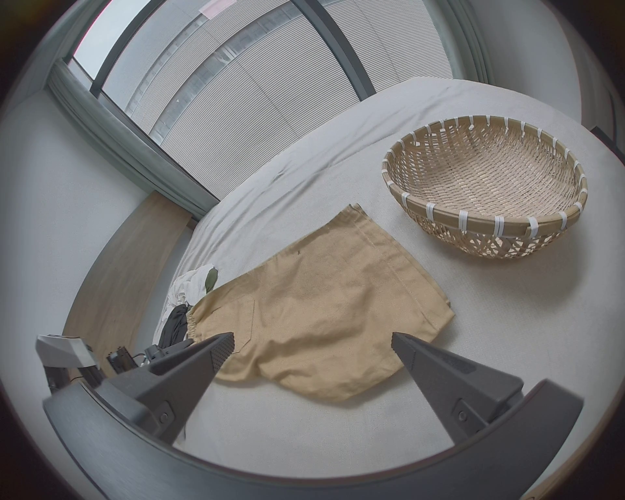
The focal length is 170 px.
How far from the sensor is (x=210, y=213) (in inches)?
45.37

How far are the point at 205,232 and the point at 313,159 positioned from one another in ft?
2.436

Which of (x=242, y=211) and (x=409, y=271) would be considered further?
(x=242, y=211)

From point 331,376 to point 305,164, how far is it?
0.617m

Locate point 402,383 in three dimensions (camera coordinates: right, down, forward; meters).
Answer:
(0.093, 0.136, 0.131)

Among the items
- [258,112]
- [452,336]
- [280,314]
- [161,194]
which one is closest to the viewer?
[452,336]

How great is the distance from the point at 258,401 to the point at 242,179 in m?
1.342

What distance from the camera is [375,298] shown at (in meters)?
0.192

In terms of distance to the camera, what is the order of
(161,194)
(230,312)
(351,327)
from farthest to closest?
(161,194) > (230,312) > (351,327)

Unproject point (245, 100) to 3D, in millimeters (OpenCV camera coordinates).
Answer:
(-430, -971, 823)

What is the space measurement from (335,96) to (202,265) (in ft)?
4.140

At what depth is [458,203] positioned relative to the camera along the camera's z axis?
19.5 cm

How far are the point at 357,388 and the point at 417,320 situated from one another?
9.4cm

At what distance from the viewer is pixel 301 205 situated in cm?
42.7

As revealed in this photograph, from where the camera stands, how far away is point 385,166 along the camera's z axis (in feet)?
0.657

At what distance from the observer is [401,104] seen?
1.526ft

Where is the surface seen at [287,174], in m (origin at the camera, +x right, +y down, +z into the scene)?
(-0.094, -0.293, 0.615)

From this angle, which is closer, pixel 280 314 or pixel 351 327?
pixel 351 327

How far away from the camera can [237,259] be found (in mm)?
479

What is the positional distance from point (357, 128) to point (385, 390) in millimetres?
718

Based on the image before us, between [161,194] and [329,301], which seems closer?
[329,301]

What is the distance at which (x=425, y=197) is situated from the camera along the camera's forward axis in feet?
0.731

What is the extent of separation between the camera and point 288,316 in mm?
242
